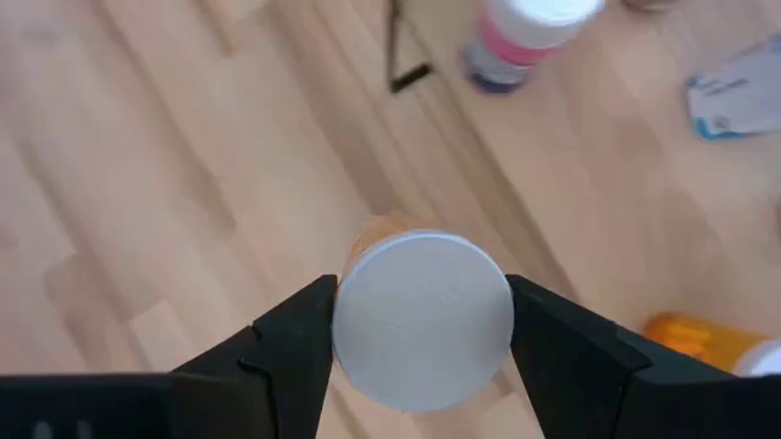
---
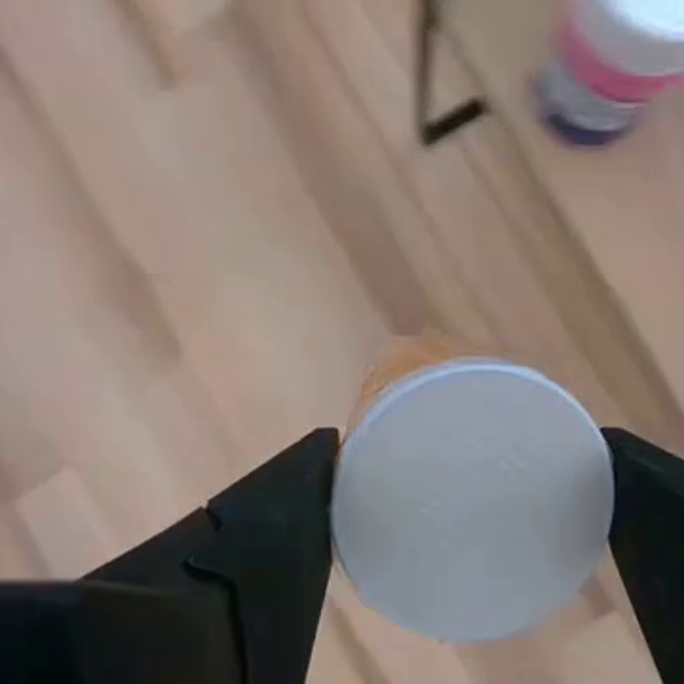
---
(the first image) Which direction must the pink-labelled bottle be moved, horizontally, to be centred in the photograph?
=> Left.
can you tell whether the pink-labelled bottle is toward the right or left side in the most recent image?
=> Right.
